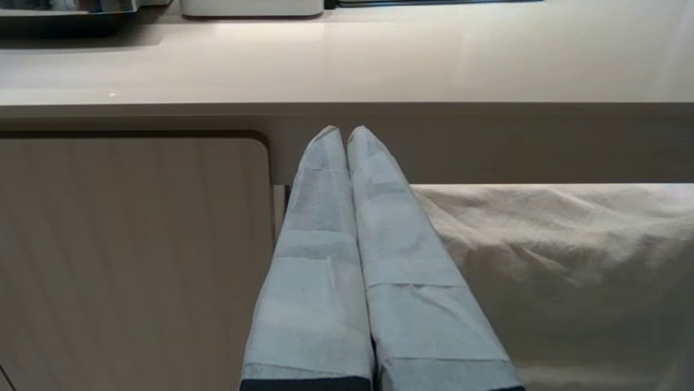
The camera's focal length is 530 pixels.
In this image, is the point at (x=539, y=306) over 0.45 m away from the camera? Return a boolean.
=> true
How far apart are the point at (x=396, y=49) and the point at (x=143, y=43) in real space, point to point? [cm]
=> approx 29.2 cm
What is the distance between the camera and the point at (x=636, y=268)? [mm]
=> Depth: 828 mm.
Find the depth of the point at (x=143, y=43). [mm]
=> The point at (x=143, y=43) sits about 590 mm away.
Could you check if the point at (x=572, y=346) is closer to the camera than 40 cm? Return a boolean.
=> false
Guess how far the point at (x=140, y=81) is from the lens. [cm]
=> Close to 51.4 cm.
